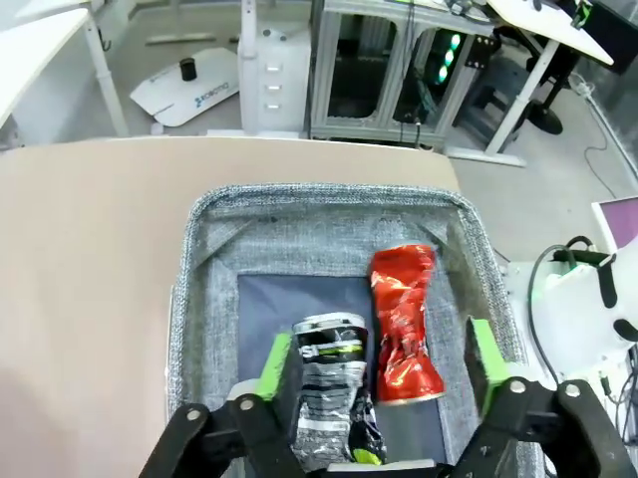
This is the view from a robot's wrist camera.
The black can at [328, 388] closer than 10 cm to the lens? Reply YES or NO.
NO
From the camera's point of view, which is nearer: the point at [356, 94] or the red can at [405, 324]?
red can at [405, 324]
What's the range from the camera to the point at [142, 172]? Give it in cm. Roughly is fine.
35
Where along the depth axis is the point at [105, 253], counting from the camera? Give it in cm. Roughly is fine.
30
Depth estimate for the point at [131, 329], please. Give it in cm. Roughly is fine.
27
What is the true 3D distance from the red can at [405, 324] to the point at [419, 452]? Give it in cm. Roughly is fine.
11
